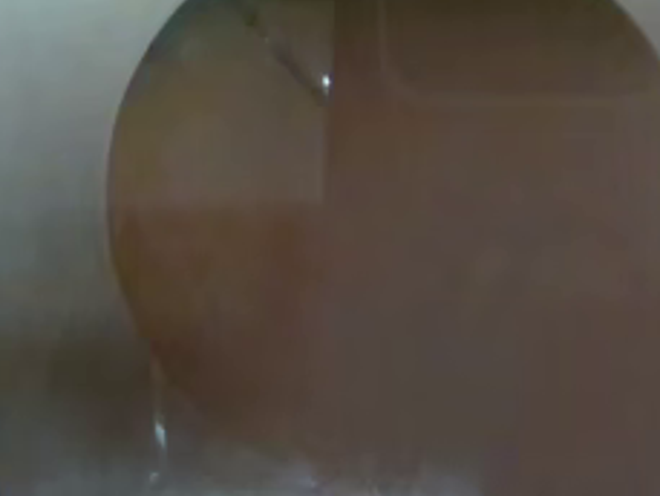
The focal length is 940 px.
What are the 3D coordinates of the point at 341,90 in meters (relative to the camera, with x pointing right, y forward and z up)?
(0.001, 0.075, 0.012)

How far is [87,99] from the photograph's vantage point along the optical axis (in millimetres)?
78

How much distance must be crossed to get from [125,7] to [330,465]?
0.042 metres

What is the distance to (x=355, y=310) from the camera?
8.0 cm

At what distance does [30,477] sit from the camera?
0.293 ft

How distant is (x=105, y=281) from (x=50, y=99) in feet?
0.051

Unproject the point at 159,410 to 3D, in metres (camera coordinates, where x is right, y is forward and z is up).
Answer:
(-0.015, 0.086, -0.015)

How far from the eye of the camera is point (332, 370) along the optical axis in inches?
3.23

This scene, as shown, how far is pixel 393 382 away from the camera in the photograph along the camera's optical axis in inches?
3.21

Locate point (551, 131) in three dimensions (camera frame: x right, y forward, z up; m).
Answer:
(0.018, 0.074, 0.009)

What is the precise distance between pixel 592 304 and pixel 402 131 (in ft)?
0.070

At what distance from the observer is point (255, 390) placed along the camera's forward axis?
0.084 m

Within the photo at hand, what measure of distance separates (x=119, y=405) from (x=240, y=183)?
0.024 metres

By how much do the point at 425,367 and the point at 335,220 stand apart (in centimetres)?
1.5

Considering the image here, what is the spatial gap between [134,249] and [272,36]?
0.071ft

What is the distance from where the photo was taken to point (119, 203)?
8.0 centimetres

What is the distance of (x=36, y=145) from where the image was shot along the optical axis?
80mm

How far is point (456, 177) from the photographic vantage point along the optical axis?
76 mm
